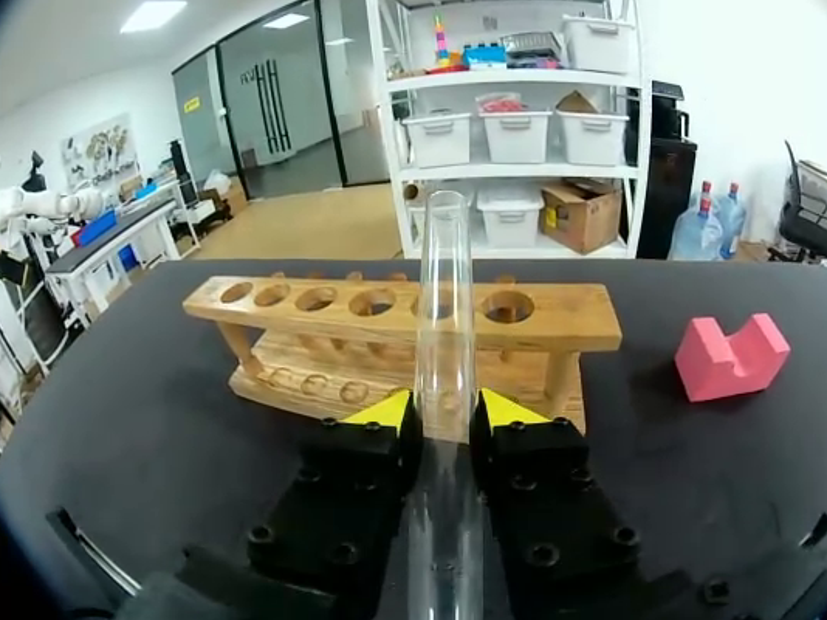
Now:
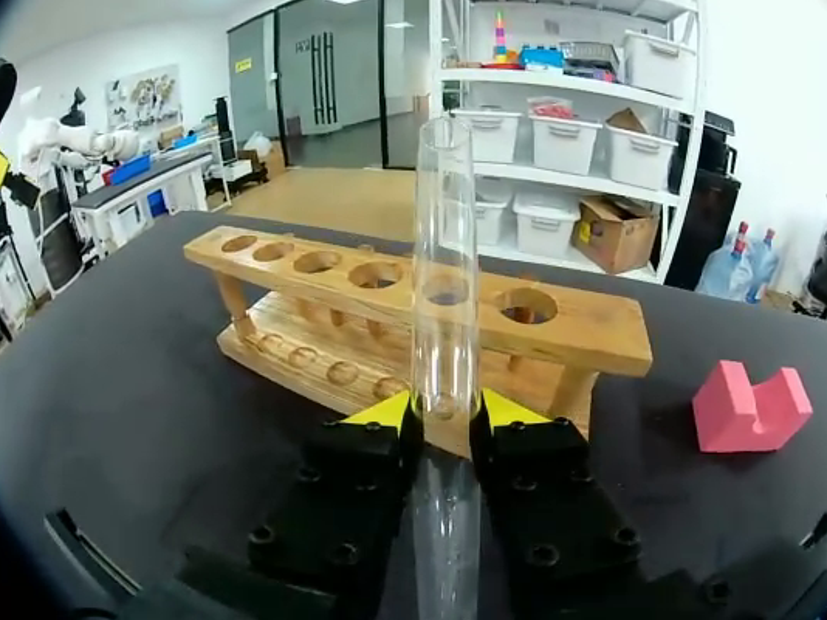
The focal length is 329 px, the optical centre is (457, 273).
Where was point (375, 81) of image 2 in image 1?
[323, 101]
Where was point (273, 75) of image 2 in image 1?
[222, 110]
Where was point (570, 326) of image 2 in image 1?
[547, 318]
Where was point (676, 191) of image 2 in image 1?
[633, 163]
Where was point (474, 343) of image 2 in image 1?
[472, 351]
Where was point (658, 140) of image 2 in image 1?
[609, 117]
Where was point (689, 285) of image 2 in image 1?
[661, 252]
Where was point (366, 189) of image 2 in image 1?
[329, 211]
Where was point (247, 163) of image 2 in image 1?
[209, 203]
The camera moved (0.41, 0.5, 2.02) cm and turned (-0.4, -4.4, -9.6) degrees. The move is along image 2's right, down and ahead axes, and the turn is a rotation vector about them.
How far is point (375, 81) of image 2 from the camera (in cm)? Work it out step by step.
Match in image 1: (323, 101)
Lens distortion: too large to triangulate
Depth by eye ≈ 284.4 cm
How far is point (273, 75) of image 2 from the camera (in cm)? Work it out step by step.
Match in image 1: (222, 110)
Lens distortion: too large to triangulate
Depth by eye ≈ 293.9 cm
